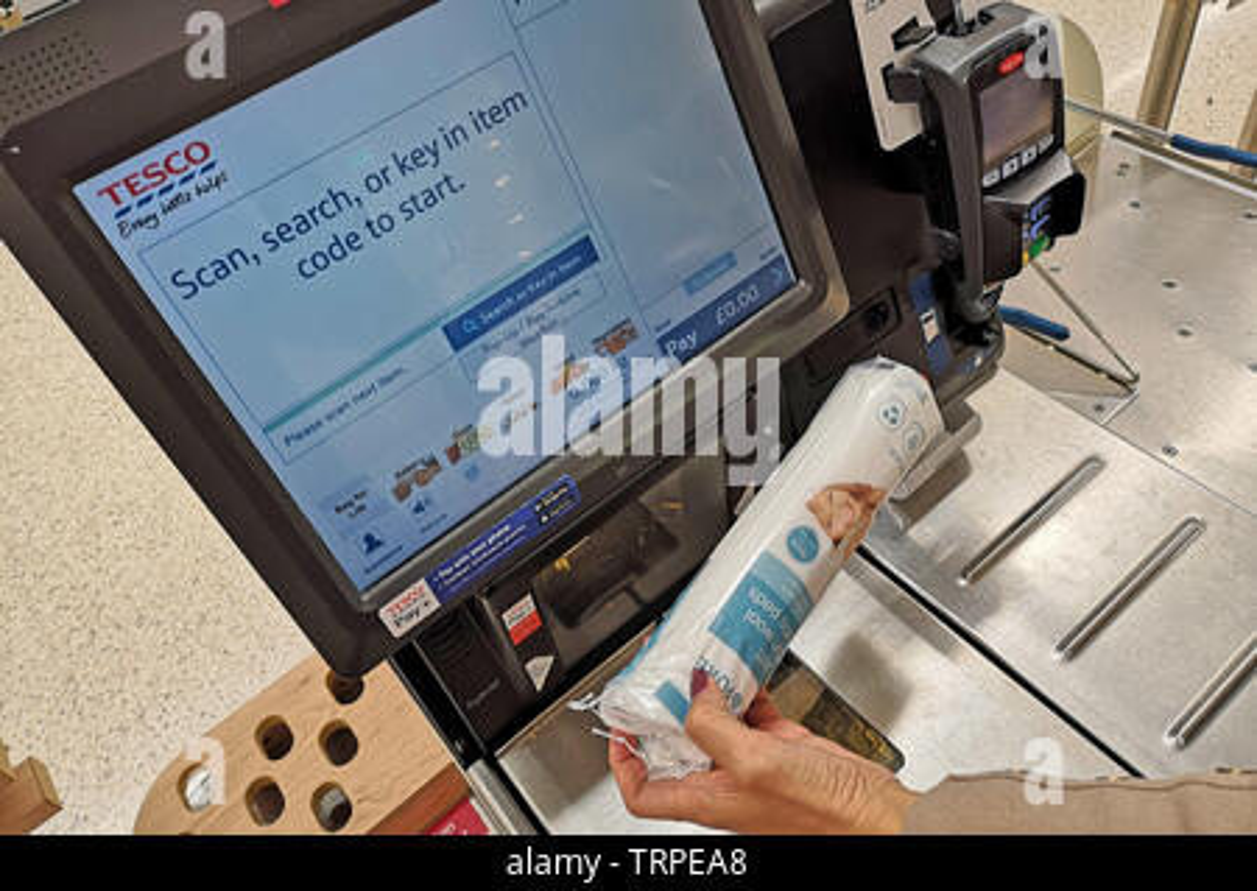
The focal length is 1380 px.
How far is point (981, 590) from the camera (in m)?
0.938
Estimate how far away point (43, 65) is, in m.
0.593
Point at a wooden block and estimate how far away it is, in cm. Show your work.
Location: (311, 766)
Endpoints: (149, 791), (442, 744)
Apparent size = √((442 - 149)² + (791 - 744)²) = 297 px
True size ≈ 24.0 cm
Distance from the camera = focal length × true size / apparent size = 1380 × 24.0 / 297 = 111.5 cm
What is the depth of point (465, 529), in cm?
76.4
